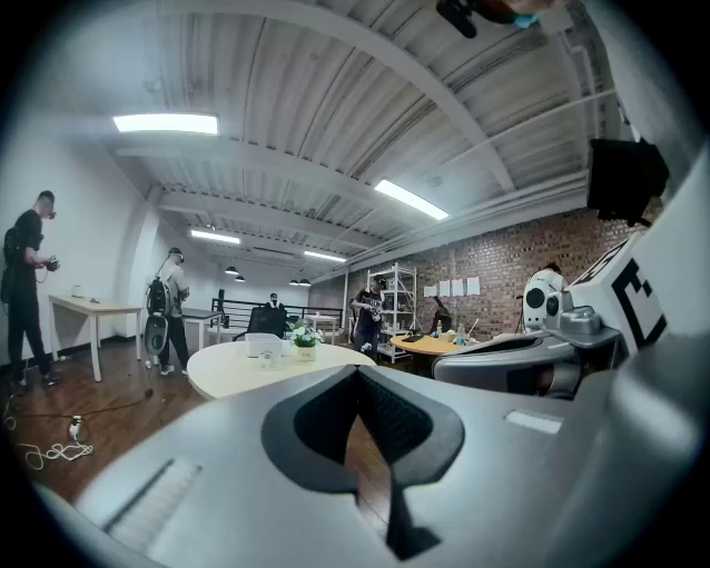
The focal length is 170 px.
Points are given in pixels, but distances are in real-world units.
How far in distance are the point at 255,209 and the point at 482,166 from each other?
13.060 feet

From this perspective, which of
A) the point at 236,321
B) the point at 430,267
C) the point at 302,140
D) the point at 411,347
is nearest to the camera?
the point at 411,347

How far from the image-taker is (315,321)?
381.3 centimetres

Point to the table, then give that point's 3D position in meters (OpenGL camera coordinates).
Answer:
(239,365), at (-0.539, -0.383, -0.649)

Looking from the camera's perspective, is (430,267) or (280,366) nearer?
(280,366)

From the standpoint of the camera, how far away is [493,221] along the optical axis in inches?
86.80

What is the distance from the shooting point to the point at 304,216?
349.0 centimetres

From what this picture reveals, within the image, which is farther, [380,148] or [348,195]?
[348,195]

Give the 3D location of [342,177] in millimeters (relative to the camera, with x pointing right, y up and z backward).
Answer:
(-187, 1578, -2213)

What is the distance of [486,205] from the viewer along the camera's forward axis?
1990 millimetres

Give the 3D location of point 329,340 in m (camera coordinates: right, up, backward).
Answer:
(-0.721, -1.642, -4.660)

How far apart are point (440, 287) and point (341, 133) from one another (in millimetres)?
2945

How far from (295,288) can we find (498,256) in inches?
234.17

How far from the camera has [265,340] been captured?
91.3cm

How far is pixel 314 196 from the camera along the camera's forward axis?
2803 mm

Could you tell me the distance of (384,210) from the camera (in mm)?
2688

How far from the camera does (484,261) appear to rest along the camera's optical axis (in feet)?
7.681

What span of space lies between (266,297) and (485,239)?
623.3cm
